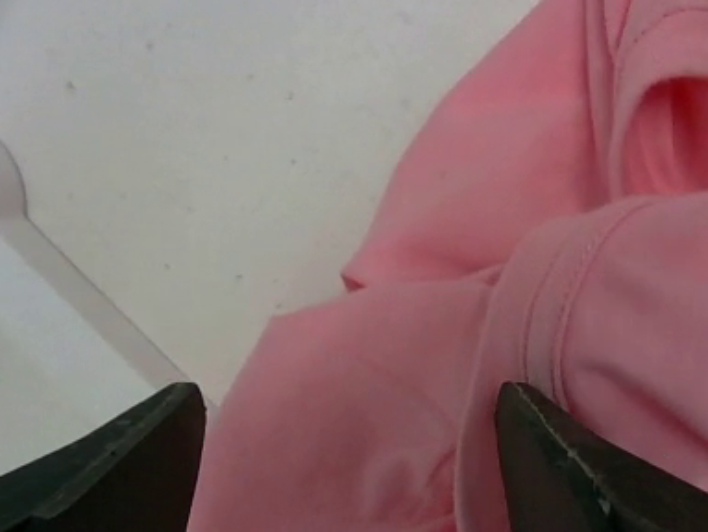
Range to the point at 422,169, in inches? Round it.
About 9in.
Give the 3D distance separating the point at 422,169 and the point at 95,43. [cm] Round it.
About 13cm.
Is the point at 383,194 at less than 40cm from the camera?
Yes.
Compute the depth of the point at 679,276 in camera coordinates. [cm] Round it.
About 14cm.
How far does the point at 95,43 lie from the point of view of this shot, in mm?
About 257mm.
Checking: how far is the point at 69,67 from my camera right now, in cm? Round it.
About 26cm.
